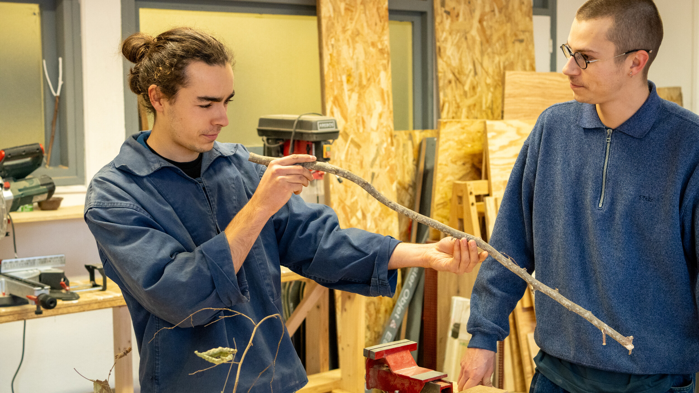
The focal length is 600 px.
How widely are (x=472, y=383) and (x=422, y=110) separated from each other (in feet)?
9.42

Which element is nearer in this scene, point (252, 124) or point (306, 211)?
point (306, 211)

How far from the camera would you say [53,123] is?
10.5 ft

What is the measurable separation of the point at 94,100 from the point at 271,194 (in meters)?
2.22

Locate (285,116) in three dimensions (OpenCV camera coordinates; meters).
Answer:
(-0.32, -0.40, 3.00)

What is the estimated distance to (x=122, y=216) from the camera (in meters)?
1.29

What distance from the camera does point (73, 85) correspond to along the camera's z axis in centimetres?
313

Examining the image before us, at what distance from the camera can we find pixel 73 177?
10.4 feet

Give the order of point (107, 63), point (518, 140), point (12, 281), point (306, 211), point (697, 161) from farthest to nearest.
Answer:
point (518, 140) > point (107, 63) > point (12, 281) > point (306, 211) > point (697, 161)

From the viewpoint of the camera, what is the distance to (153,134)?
4.86 ft

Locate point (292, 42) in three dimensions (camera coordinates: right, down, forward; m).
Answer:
(-0.36, -0.97, 3.79)

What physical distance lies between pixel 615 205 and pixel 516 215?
26 centimetres

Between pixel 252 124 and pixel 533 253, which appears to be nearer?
pixel 533 253

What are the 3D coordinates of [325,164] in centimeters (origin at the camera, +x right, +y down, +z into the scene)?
(-6, -8, 142)

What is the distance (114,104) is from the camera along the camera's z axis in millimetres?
3188

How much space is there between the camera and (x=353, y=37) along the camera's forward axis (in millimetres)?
3598

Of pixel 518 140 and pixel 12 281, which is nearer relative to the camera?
pixel 12 281

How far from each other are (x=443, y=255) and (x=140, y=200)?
28.9 inches

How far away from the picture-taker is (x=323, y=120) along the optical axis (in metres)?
2.90

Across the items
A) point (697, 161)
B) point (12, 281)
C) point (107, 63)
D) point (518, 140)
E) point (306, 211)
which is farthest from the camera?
point (518, 140)

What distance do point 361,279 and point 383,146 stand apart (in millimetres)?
2296

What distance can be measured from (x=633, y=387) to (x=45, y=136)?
9.94ft

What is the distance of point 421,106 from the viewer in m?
4.18
